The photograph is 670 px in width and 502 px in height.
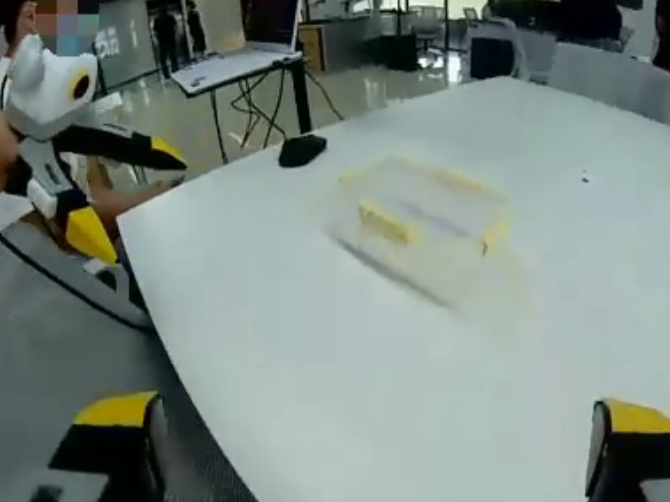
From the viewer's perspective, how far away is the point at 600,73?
83.3 centimetres

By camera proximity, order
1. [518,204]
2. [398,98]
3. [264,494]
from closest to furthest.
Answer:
[264,494]
[518,204]
[398,98]

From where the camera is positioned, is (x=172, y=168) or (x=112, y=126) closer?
(x=112, y=126)

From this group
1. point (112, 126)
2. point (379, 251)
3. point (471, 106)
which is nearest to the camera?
point (112, 126)

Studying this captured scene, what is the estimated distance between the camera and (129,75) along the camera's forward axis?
15.060ft

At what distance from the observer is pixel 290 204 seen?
509 mm

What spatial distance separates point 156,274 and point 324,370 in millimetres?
252

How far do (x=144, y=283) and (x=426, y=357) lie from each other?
1.085 feet

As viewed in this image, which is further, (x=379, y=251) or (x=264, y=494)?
(x=379, y=251)

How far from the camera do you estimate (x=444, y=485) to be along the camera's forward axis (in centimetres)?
20.5

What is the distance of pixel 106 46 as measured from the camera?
4202 millimetres

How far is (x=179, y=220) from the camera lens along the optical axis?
1.687ft

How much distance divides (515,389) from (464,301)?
10.4 cm

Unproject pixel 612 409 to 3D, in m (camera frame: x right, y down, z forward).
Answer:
(0.077, 0.048, 0.078)

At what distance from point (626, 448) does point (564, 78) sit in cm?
124.8

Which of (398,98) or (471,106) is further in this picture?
(398,98)

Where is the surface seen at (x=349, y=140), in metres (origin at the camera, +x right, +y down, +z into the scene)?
(0.025, -0.205, 0.673)

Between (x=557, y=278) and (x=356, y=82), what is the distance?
4322 millimetres

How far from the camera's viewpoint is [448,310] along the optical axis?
32.7 cm

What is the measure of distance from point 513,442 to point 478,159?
0.461 m

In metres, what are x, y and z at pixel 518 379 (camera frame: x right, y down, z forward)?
(0.142, 0.105, 0.257)

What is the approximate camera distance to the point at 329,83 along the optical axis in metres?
4.165

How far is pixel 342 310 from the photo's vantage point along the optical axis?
345 mm
